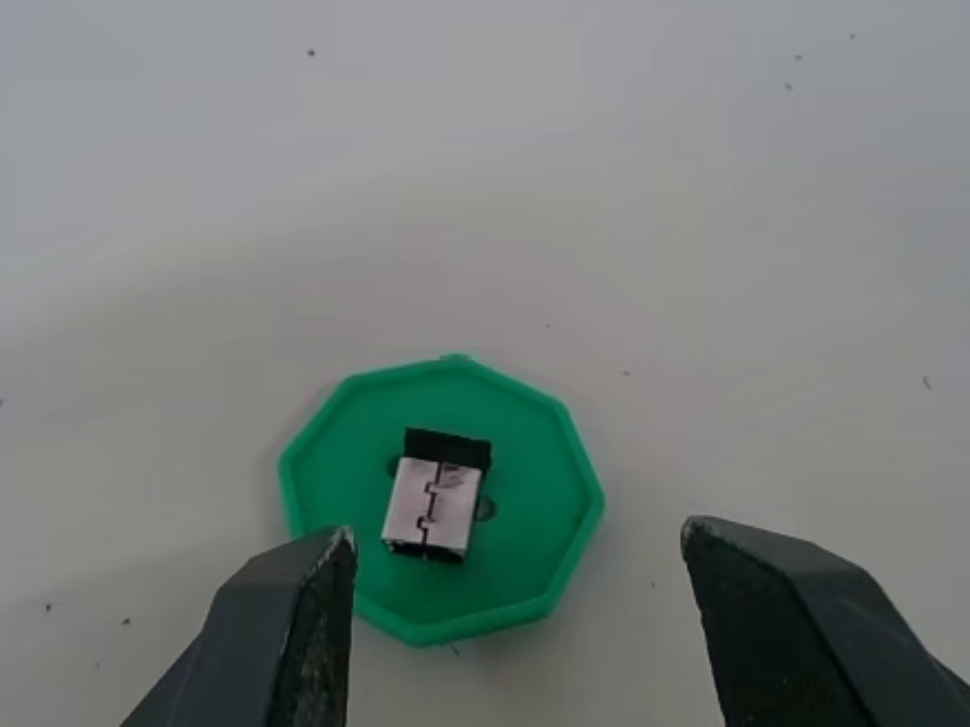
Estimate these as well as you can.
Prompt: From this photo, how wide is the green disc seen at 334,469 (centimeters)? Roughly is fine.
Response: 5

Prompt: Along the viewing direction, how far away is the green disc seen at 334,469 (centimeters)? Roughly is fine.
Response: 14

